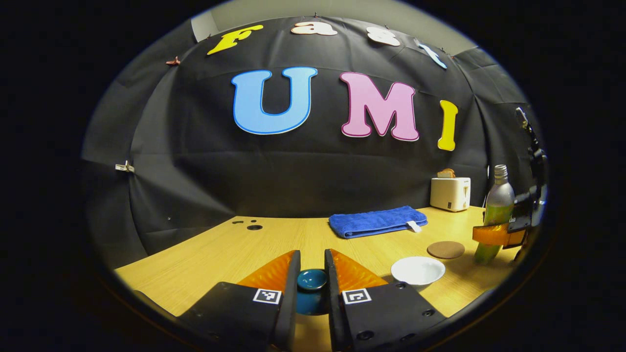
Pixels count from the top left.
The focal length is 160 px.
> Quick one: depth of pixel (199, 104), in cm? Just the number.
46.7
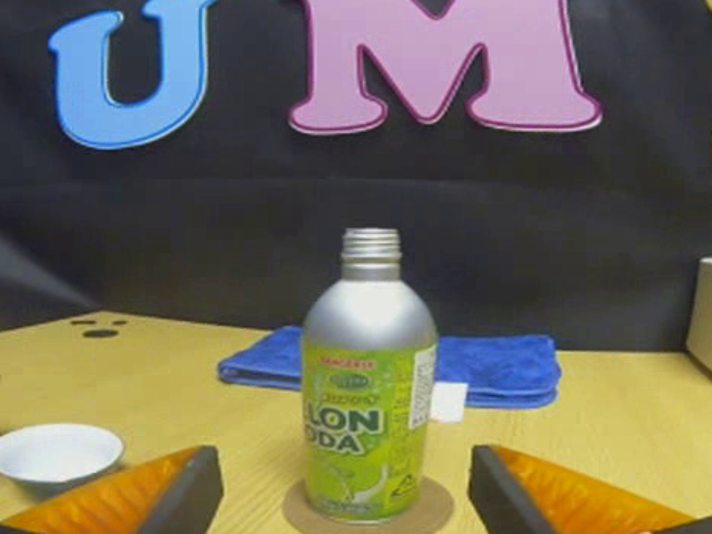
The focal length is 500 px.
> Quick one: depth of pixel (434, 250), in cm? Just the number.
55.7
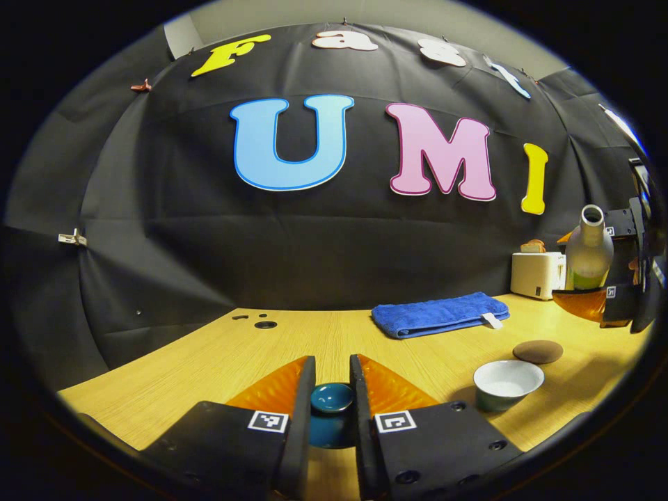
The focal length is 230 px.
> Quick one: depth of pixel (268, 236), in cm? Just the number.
57.4
